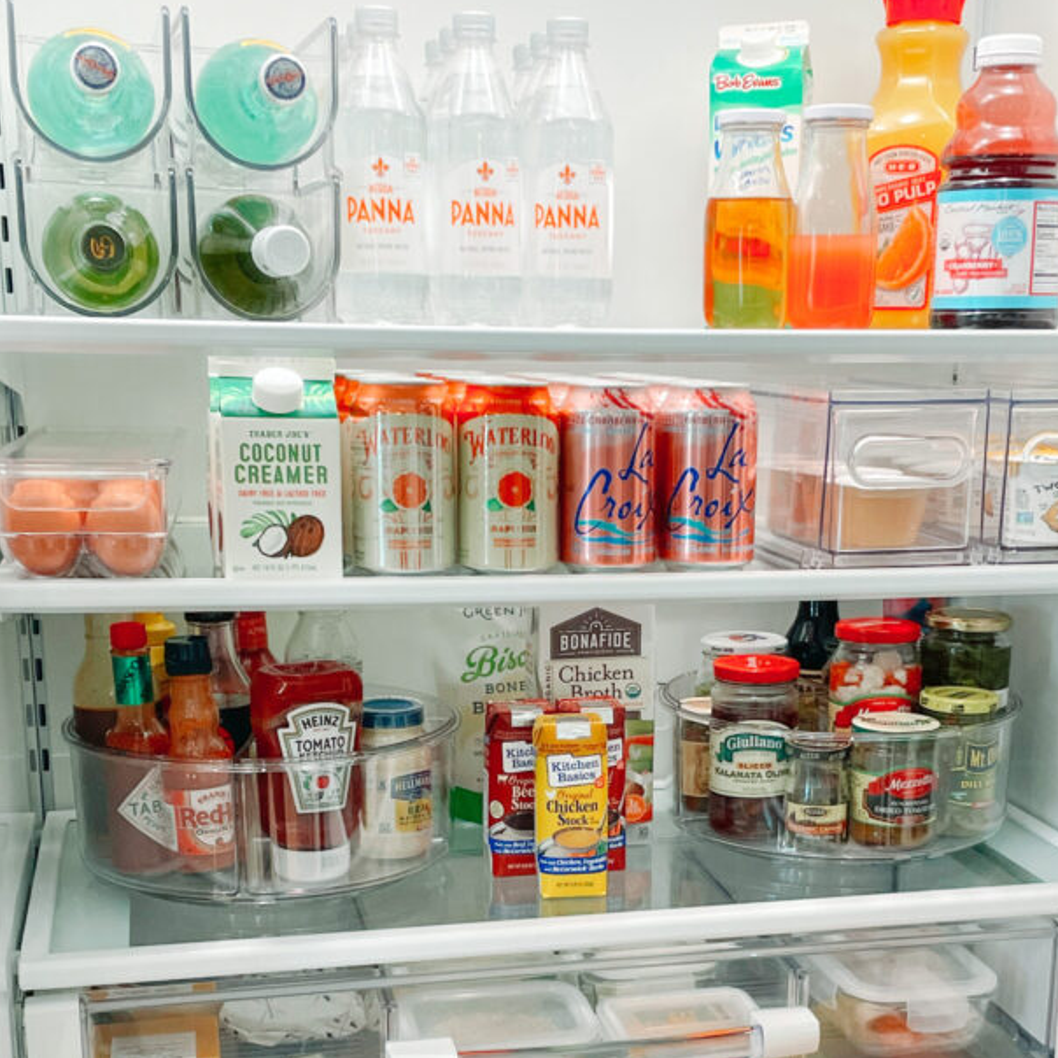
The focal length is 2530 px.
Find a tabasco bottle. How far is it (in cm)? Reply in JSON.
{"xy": [142, 768], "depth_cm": 171.1}
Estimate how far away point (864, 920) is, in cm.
178.9
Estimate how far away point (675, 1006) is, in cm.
179.6
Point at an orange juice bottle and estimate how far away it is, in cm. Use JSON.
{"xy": [913, 137], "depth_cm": 180.6}
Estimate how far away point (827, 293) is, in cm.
172.9
